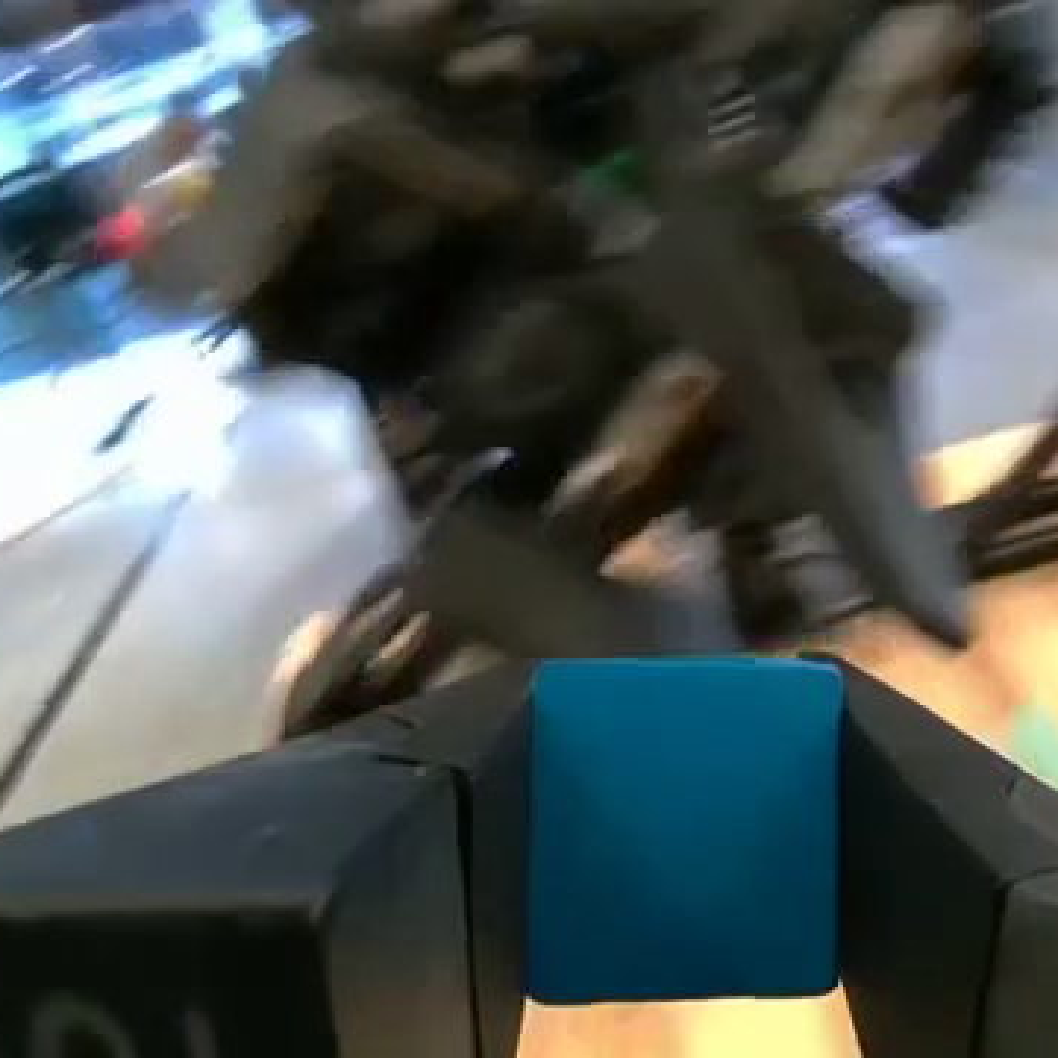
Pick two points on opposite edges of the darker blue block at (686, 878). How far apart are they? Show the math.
Physical span: about 3.1 cm
Edges: (686, 662), (686, 1000)
Span in pixels = 1000 - 662 = 338 px
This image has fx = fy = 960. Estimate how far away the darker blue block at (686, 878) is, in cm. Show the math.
Depth = focal length * physical span / span in pixels = 960 * 3.1 / 338 = 8.8 cm
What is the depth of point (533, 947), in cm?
8.8
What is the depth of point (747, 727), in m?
0.089
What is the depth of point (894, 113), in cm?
17.0
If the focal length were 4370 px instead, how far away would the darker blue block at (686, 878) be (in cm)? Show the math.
Depth = focal length * physical span / span in pixels = 4370 * 3.1 / 338 = 40.1 cm
